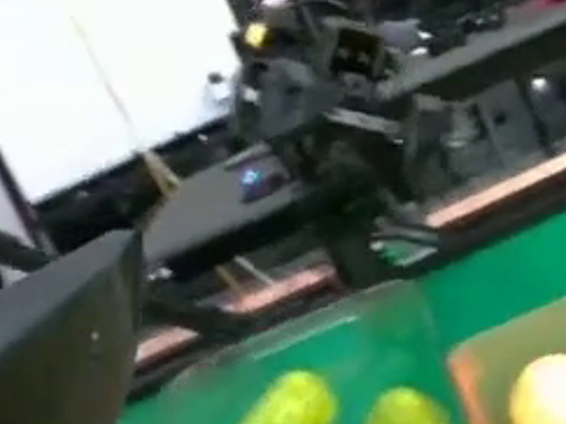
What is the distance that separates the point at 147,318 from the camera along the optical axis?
2.550 ft

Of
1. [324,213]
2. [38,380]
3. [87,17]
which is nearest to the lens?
[38,380]

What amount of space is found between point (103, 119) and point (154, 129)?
23.0cm

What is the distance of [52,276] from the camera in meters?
0.091

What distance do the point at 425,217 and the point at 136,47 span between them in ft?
8.840

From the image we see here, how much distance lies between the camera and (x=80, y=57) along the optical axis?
336.7cm

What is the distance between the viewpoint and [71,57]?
132.37 inches

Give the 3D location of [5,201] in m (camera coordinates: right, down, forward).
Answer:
(-1.252, -0.057, 3.547)

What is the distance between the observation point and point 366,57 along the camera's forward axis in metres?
0.604

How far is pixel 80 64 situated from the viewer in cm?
337.1

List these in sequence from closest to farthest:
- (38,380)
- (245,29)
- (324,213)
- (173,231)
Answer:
(38,380) → (245,29) → (324,213) → (173,231)

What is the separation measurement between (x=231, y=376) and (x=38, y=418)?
0.425m

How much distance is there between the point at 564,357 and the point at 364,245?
36.7cm

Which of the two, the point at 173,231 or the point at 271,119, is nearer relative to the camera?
the point at 271,119

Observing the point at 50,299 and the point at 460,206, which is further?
the point at 460,206

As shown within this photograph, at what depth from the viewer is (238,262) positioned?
3.710 feet

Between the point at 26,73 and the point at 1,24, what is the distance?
0.237 meters

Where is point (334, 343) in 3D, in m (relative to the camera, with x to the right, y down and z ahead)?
(0.034, 0.082, 0.490)

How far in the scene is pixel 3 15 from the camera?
3.319 meters

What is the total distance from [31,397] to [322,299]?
0.726 m

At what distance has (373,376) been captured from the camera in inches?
19.11

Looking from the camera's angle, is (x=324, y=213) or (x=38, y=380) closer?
(x=38, y=380)

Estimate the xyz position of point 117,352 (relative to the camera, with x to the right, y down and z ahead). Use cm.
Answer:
(-2.1, 1.8, 10.0)
